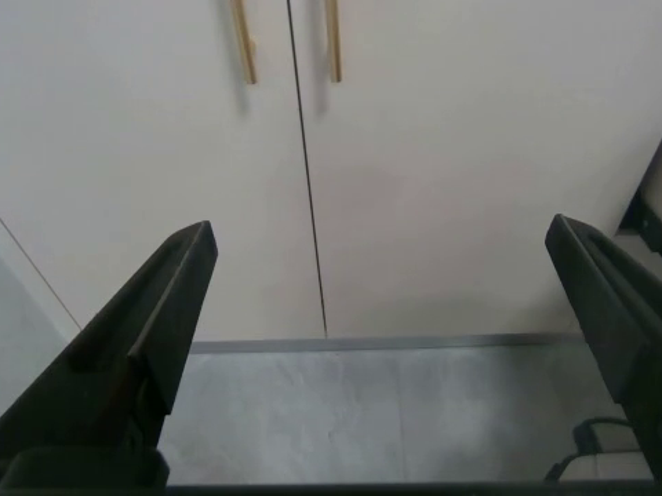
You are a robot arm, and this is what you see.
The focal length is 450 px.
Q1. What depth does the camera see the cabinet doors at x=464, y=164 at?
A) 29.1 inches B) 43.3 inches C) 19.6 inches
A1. C

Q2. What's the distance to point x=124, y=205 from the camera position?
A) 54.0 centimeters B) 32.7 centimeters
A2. A

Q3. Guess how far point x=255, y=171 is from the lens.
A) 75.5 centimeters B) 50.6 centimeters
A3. B

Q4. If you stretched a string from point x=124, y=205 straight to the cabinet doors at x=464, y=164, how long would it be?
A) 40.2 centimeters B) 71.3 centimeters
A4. A

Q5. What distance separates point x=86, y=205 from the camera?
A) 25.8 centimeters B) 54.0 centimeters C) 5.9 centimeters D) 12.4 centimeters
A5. B

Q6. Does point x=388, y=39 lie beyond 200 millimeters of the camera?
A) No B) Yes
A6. B

